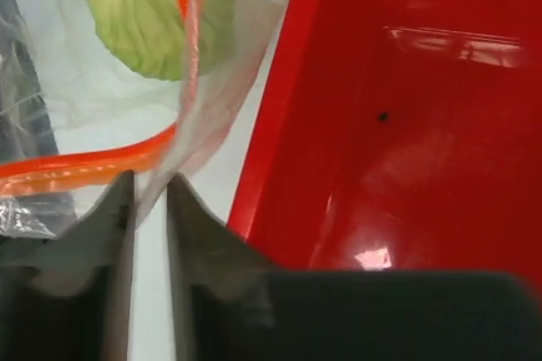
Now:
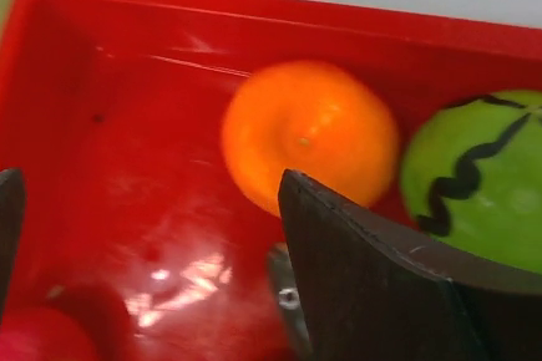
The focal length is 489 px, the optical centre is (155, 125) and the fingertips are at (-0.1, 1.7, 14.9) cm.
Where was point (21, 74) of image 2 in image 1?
[309, 67]
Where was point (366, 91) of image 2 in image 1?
out of view
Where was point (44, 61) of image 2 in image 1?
[331, 49]
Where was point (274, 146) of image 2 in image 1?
out of view
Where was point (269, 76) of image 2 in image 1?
out of view
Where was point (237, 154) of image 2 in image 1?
out of view
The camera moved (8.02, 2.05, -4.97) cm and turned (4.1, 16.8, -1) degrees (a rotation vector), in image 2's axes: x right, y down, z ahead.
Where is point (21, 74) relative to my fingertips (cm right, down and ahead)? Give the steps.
In image 1: (309, 67)
Lens distortion: small
Corrected for the turn = (309, 67) rotated by (-4.1, -16.8, 1) degrees = (161, 106)
Shift in x = 161 - 21 = 140 px
Pixels from centre = 161 - 155 = 6 px
Depth = (focal length * move right - pixels from centre * move ahead) / shift = (489 * 8.02 - 6 * (-4.97)) / 140 = (3921.78 - (-29.82)) / 140 = 3951.6 / 140 = 28.2 cm
Right of the camera = (x - centre x) * depth / focal length = (21 - 155) * 28.2 / 489 = -7.7 cm
Down from the camera = (y - centre y) * depth / focal length = (74 - 125) * 28.2 / 489 = -2.9 cm
Offset = (right, down, depth) - fingertips = (-7.7, -2.9, 28.2) - (-0.1, 1.7, 14.9) = (-7.6, -4.6, 13.3) cm
Would the fingertips close on that exact spot? no
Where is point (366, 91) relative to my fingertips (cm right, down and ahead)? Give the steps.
In image 1: out of view, so can't triangulate
Depth ~ 22.9 cm
Right of the camera = (x - centre x) * depth / focal length = (366 - 155) * 22.9 / 489 = 9.9 cm
Down from the camera = (y - centre y) * depth / focal length = (91 - 125) * 22.9 / 489 = -1.6 cm
Offset = (right, down, depth) - fingertips = (9.9, -1.6, 22.9) - (-0.1, 1.7, 14.9) = (10.0, -3.3, 8.0) cm
Would the fingertips close on that exact spot? no
